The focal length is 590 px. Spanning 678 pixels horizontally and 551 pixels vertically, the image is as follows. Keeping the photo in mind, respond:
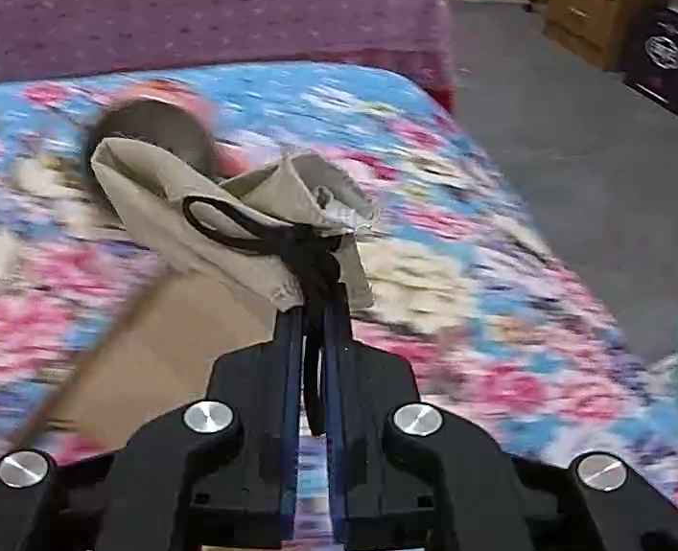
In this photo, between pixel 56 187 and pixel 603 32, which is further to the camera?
pixel 603 32

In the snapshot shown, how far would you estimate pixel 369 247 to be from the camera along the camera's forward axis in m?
0.306

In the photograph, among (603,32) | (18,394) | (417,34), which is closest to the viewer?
(18,394)

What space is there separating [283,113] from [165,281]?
169mm

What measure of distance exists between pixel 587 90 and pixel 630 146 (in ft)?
1.221

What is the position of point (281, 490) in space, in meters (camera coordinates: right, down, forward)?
(-0.007, 0.028, 0.074)

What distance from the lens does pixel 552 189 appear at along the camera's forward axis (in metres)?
1.309

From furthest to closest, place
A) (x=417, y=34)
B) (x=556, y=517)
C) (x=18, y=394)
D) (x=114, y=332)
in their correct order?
(x=417, y=34)
(x=114, y=332)
(x=18, y=394)
(x=556, y=517)

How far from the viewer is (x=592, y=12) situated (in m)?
1.896

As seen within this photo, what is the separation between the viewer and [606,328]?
0.921 ft

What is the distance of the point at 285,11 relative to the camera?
3.055 feet

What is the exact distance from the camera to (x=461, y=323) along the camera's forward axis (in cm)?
27.7

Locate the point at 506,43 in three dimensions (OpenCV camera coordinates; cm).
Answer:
(64.0, -84.4, 203.3)

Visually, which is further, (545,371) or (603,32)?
(603,32)

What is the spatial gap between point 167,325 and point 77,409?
0.191 feet

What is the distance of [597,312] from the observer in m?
0.291

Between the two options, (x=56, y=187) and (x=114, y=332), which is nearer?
(x=114, y=332)

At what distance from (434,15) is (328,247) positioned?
1020 millimetres

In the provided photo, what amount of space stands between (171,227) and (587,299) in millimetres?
242

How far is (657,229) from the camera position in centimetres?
121.2

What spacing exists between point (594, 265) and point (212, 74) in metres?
0.924

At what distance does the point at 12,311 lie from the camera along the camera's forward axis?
25.6 centimetres

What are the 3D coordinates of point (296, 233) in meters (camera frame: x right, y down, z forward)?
(-0.009, -0.009, 0.122)
